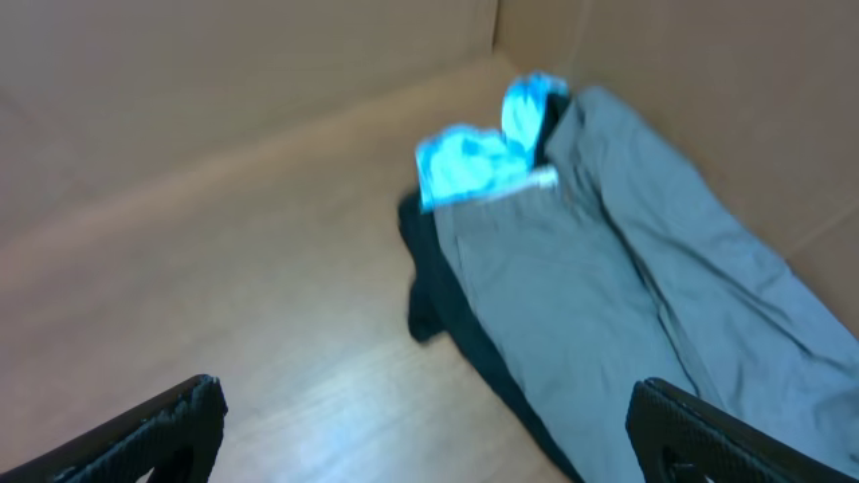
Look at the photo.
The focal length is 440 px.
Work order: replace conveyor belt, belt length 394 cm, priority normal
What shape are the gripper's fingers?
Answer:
They are long and narrow, with rounded tips.
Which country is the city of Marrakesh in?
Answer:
Morocco
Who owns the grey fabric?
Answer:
Can't tell from the photo.
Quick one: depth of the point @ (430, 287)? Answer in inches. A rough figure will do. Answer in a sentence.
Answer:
From where the picture was taken, the point @ (430, 287) is about 21 in away.
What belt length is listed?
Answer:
394 cm
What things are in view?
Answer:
There is a pile of grey, black and bright blue fabric in a brown box-like space, plus two dark gripper fingers.
